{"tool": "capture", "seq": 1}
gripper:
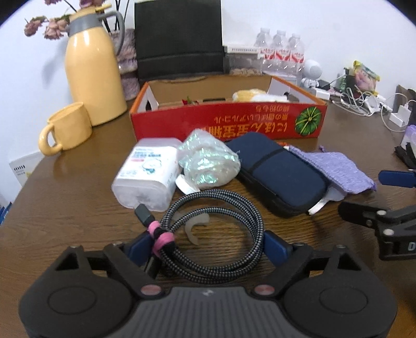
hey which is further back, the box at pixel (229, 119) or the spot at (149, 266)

box at pixel (229, 119)

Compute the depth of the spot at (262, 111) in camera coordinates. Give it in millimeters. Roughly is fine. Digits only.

268

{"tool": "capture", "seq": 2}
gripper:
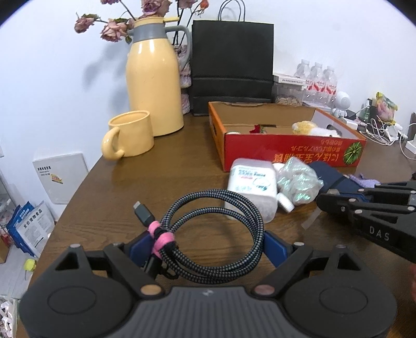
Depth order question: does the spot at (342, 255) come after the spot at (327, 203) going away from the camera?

no

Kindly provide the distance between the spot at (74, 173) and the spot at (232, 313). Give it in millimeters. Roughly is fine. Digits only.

1051

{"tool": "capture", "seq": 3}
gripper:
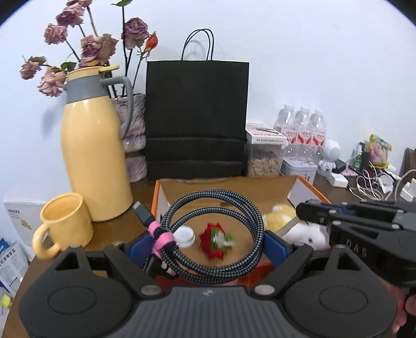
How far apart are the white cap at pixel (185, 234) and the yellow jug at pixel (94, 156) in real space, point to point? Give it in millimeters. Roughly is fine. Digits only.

221

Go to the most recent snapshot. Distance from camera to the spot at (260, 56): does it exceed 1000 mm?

no

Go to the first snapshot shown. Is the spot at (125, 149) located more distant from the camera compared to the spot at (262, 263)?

yes

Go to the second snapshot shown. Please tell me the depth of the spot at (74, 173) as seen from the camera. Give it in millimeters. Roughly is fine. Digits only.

825

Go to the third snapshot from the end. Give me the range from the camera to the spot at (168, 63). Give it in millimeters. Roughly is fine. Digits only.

471

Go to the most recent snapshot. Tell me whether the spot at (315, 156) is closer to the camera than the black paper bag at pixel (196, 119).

no

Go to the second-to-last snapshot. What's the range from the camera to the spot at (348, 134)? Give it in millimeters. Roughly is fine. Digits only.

364

